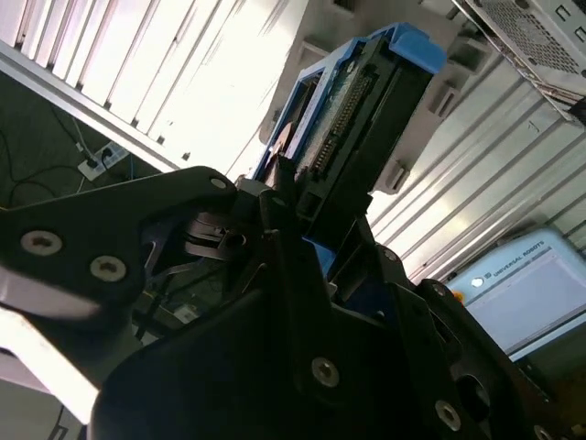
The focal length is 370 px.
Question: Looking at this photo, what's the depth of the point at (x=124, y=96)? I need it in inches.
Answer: roughly 18.8 in

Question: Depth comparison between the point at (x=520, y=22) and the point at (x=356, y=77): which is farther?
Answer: the point at (x=520, y=22)

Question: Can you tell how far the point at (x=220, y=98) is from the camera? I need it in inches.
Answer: roughly 18.5 in

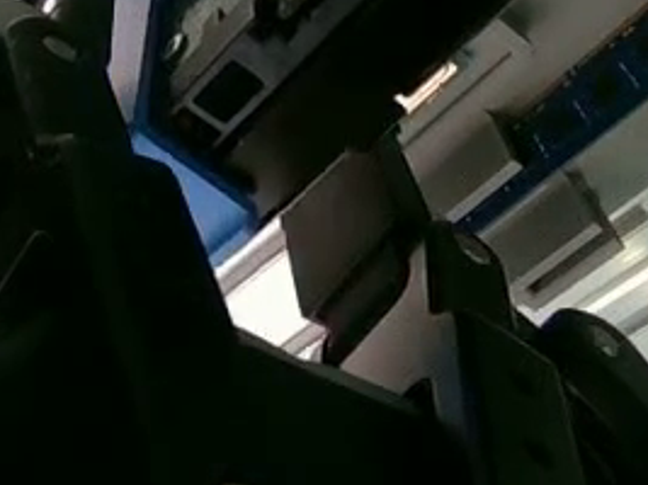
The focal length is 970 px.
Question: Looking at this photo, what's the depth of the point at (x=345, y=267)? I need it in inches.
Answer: roughly 5.1 in

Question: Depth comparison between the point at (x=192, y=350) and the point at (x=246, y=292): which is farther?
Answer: the point at (x=246, y=292)

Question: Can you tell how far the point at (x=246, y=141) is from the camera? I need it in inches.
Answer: roughly 4.9 in

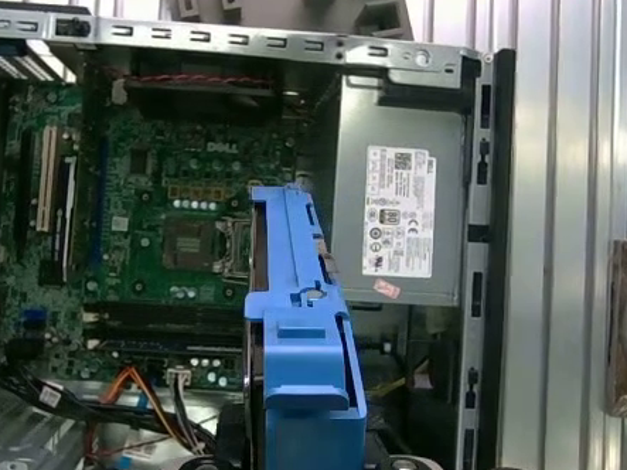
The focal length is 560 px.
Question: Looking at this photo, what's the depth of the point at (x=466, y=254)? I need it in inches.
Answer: roughly 13.5 in

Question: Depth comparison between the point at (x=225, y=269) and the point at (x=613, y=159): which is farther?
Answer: the point at (x=613, y=159)

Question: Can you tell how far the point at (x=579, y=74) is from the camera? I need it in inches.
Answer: roughly 21.3 in

